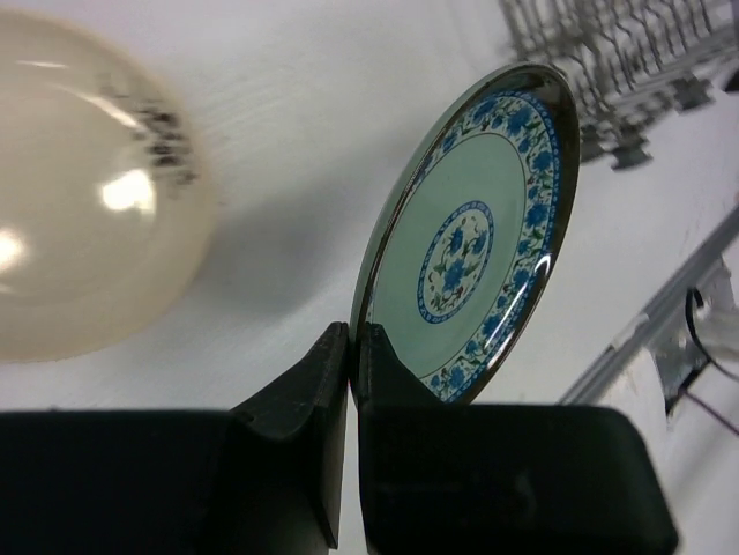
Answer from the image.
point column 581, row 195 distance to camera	451 millimeters
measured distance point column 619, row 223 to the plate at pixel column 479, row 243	370 millimeters
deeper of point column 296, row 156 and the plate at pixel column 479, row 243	Point column 296, row 156
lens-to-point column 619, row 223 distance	488 millimeters
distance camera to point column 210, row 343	281 millimeters
